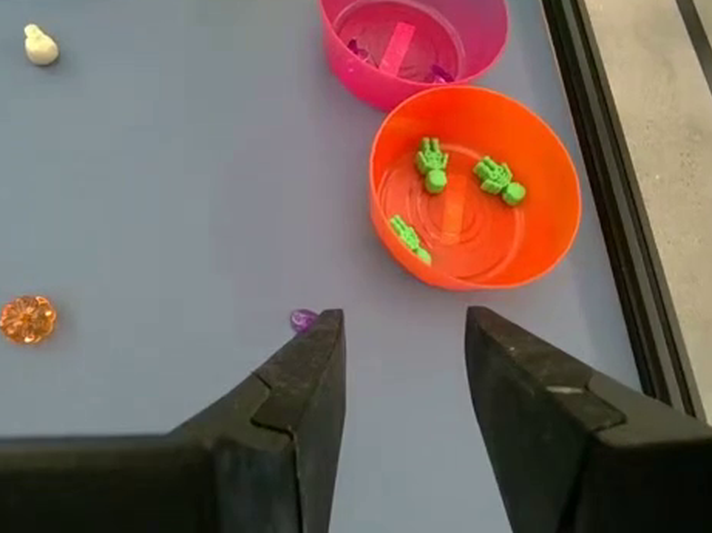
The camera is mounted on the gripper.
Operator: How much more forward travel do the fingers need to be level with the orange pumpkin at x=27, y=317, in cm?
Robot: 11.7 cm more.
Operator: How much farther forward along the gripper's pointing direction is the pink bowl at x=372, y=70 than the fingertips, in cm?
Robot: About 20.7 cm.
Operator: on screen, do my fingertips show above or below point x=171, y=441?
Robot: The fingertips appear above point x=171, y=441 in the photo.
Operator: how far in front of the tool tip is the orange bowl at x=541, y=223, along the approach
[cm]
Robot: Estimated 18.5 cm.
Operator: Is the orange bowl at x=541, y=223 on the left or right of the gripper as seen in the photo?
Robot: The orange bowl at x=541, y=223? right.
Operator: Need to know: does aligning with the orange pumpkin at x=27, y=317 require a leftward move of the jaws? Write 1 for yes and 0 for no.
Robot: 1
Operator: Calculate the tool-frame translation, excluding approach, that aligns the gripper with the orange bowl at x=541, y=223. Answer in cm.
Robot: Move 9.8 cm right and 3.1 cm down.
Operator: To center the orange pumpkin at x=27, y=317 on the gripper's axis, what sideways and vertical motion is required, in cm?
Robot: It's 16.8 cm left and 5.8 cm down.
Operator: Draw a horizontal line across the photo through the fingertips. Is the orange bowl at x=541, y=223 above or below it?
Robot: The orange bowl at x=541, y=223 appears above the fingertips in the photo.
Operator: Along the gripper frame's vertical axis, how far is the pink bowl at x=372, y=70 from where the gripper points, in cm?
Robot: Shift 5.2 cm up.
